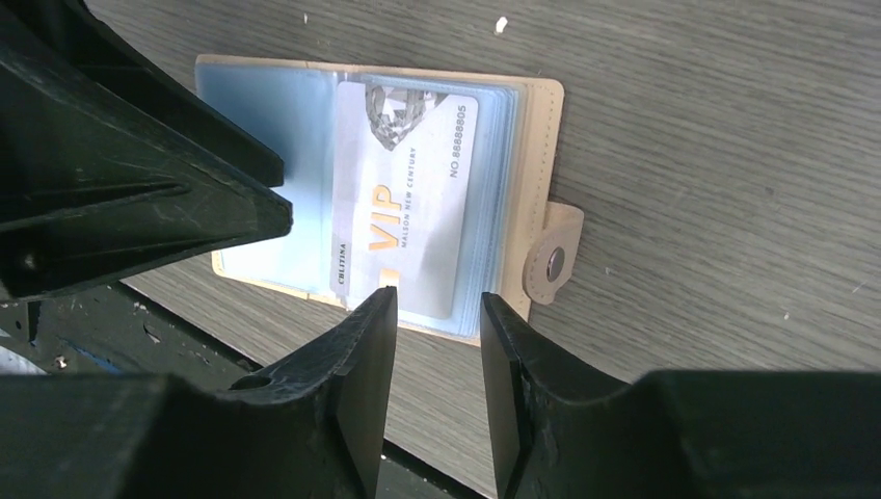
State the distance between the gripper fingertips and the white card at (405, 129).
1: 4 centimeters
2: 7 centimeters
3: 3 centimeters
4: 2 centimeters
2
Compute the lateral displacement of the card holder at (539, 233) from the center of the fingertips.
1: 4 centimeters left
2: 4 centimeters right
2
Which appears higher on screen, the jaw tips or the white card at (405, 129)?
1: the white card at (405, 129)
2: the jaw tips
1
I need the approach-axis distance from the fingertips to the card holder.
3 centimeters
